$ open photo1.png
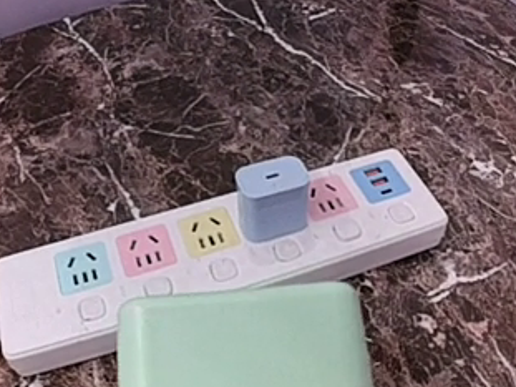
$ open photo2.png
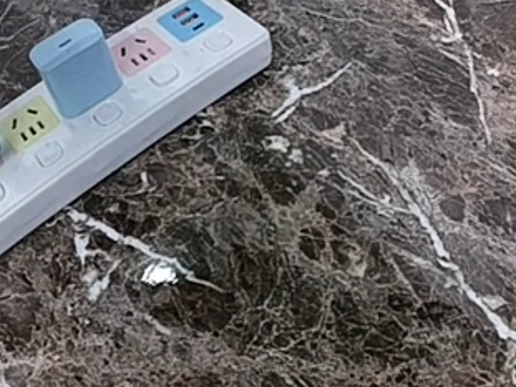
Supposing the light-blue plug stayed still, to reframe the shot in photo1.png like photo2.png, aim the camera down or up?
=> down
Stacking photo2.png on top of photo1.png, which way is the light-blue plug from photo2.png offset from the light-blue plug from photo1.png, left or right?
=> left
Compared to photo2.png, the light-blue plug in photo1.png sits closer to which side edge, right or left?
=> right
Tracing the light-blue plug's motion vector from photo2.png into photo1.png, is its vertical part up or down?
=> down
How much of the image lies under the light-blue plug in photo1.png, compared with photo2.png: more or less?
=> less
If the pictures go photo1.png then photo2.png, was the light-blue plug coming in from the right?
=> yes
